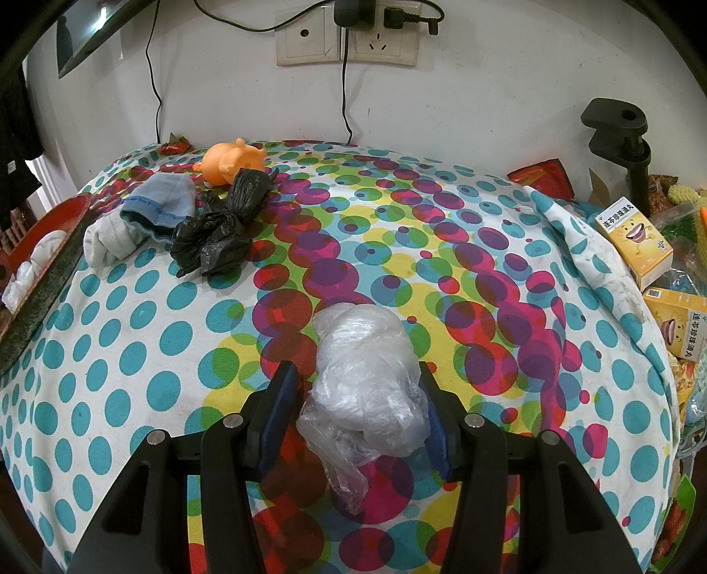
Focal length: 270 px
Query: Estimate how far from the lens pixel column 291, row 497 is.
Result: 0.090 metres
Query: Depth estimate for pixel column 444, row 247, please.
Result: 0.185 metres
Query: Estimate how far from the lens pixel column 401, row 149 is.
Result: 0.297 metres
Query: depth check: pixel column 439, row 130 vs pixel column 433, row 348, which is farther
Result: pixel column 439, row 130
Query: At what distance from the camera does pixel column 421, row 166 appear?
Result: 0.272 metres
